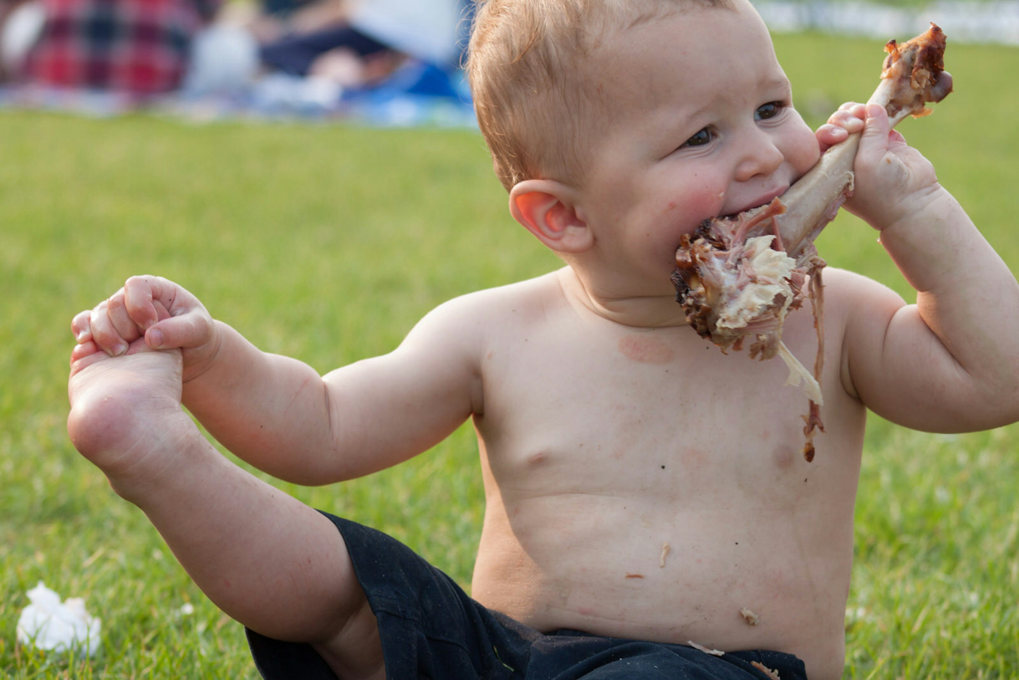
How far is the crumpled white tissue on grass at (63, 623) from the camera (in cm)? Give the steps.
Endpoints: (21, 612), (100, 635)
Physical span ≈ 3.9 cm
Span in pixels = √((100 - 21)² + (635 - 612)²) = 82 px
Focal length ≈ 2820 px
Distance from the camera = focal length × physical span / span in pixels = 2820 × 3.9 / 82 = 134.1 cm
